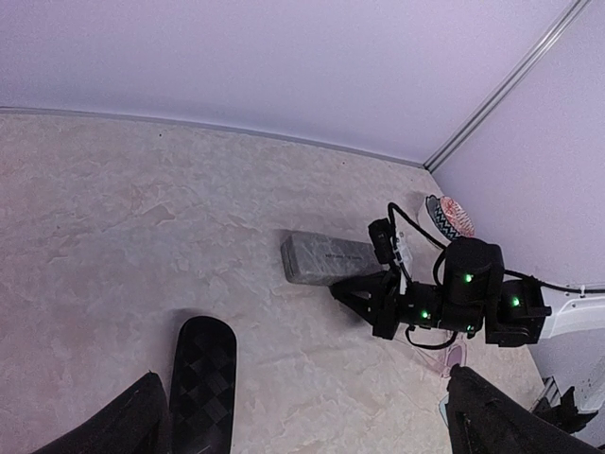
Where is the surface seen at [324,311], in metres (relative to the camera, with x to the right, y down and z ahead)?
(0.029, 0.116, 0.452)

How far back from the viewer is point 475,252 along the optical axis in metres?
0.34

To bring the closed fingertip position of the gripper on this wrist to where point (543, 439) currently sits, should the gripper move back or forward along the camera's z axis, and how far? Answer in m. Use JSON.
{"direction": "back", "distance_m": 0.045}

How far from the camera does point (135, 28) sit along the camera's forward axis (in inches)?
15.22

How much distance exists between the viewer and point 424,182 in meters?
0.89

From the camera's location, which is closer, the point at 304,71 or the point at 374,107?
the point at 304,71

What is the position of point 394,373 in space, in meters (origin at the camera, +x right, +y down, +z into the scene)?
(0.132, 0.211, 0.443)

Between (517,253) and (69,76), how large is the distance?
42.35 inches

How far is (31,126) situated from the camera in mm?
369

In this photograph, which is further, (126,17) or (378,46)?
(378,46)

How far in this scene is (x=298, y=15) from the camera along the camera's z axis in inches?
18.49

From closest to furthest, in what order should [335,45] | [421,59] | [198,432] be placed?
[198,432] → [335,45] → [421,59]

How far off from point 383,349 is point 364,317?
2.86 inches

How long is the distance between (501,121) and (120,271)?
980 millimetres

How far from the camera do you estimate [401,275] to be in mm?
398

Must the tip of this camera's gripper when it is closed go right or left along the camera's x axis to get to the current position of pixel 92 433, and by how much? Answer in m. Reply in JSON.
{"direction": "left", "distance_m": 0.051}

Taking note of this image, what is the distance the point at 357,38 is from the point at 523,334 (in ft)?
1.79

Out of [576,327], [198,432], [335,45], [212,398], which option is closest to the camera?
[198,432]

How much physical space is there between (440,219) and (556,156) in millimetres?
402

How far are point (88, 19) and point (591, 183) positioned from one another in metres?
1.07

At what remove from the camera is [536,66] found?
0.70 metres

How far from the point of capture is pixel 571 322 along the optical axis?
0.31 m

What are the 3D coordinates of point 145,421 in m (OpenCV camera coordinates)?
(-0.047, 0.057, 0.079)

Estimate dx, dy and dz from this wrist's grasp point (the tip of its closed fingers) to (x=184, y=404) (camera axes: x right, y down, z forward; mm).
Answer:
(-109, 109, 166)

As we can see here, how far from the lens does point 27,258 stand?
0.28 m

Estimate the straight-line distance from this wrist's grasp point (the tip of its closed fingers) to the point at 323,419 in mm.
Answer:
312

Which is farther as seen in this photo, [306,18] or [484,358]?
[484,358]
